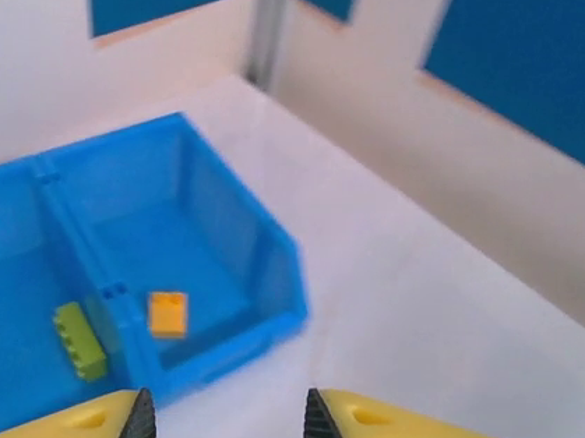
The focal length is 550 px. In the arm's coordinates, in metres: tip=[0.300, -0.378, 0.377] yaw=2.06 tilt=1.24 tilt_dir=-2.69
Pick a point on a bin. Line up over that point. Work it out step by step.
Bin: at (264, 286)
Where the gripper would land: below the picture
Error right in the picture: about 0.069 m
Error up in the picture: about 0.272 m
Picture right, in the arm's axes = (cos(yaw), sin(yaw)) = (cos(2.06), sin(2.06)) = (-0.470, 0.883)
Picture up, in the arm's axes = (-sin(yaw), cos(yaw)) = (-0.883, -0.470)
Move = error right * picture right + error up * picture up = 0.069 * (-0.470, 0.883) + 0.272 * (-0.883, -0.470) = (-0.273, -0.067) m
New position = tip + move = (0.300, -0.378) + (-0.273, -0.067) = (0.027, -0.445) m
Distance to move = sqrt((-0.273)^2 + (-0.067)^2) = 0.281 m
Lined up before the move (within 0.02 m)? 0.281 >= 0.02, so no
